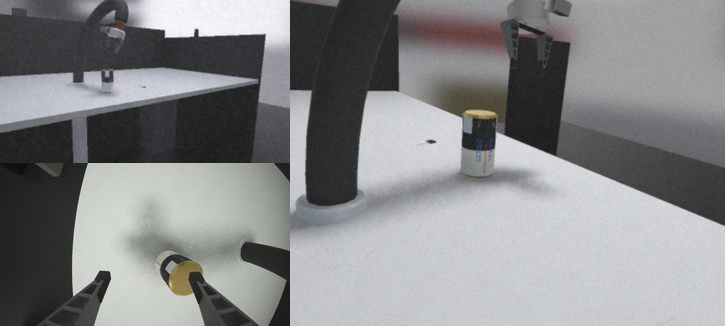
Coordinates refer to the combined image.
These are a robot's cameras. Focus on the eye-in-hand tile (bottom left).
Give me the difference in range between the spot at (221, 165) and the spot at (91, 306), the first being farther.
Approx. 24.5 centimetres.
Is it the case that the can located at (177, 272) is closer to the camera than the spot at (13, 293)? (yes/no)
Yes.
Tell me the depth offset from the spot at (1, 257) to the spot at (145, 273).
Approx. -71.1 centimetres.
